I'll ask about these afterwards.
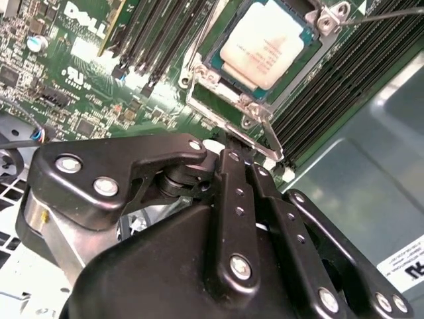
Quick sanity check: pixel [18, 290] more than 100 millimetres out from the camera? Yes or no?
Yes

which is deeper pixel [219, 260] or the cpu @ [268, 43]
Between pixel [219, 260] and the cpu @ [268, 43], the one lying at greater depth is the cpu @ [268, 43].

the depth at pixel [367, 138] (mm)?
The camera sees pixel [367, 138] at a depth of 181 millimetres.

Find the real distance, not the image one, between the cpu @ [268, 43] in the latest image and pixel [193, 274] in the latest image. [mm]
The straight-line distance between the cpu @ [268, 43] in the latest image and pixel [193, 274] in the latest image is 148 millimetres.

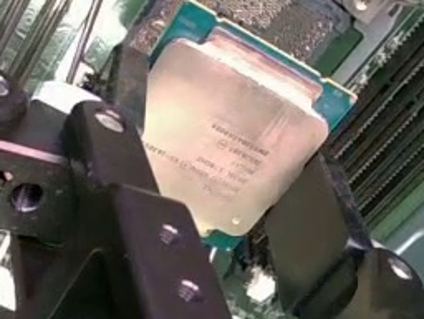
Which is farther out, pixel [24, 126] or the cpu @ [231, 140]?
Of pixel [24, 126] and the cpu @ [231, 140], the one sitting further away is the cpu @ [231, 140].

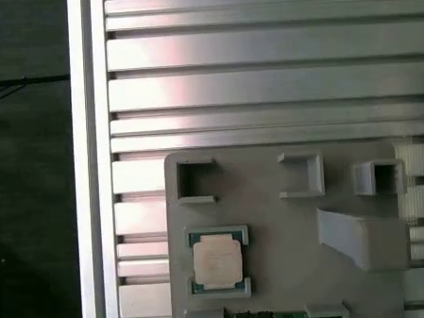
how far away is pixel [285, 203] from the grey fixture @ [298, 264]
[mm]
The estimated distance from pixel [285, 203] to the grey fixture @ [298, 264] is 58 millimetres.

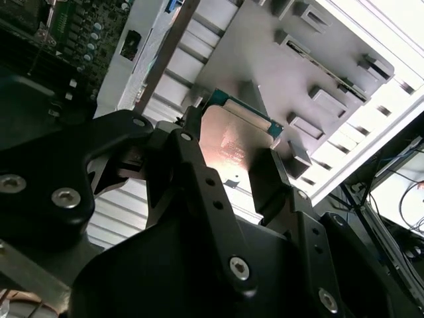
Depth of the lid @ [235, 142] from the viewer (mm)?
From the viewpoint of this photo, the lid @ [235, 142] is 148 millimetres away.

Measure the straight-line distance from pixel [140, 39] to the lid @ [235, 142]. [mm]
As the crow flies, pixel [140, 39] to the lid @ [235, 142] is 99 millimetres.

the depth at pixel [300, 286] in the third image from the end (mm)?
The scene depth at pixel [300, 286] in the third image from the end is 135 millimetres.

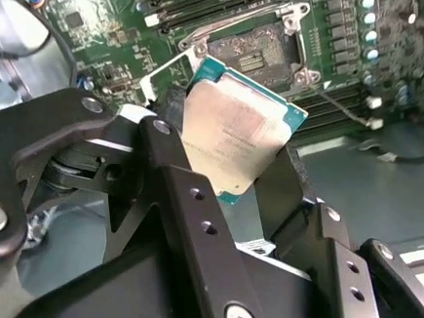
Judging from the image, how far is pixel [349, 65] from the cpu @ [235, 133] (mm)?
The real-world distance between pixel [349, 65] and the cpu @ [235, 133] is approximately 205 millimetres.

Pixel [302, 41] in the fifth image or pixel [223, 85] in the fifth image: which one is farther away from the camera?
Depth comparison of pixel [302, 41] in the fifth image and pixel [223, 85] in the fifth image: the farther is pixel [302, 41] in the fifth image.

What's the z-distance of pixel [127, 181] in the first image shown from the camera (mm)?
The depth of pixel [127, 181] in the first image shown is 76 millimetres.

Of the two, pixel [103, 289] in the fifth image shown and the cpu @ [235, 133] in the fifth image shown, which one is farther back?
Of pixel [103, 289] in the fifth image shown and the cpu @ [235, 133] in the fifth image shown, the more distant from the viewpoint is the cpu @ [235, 133] in the fifth image shown.

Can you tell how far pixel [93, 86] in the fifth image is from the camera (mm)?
The distance between the camera and pixel [93, 86] in the fifth image comes out to 321 millimetres.

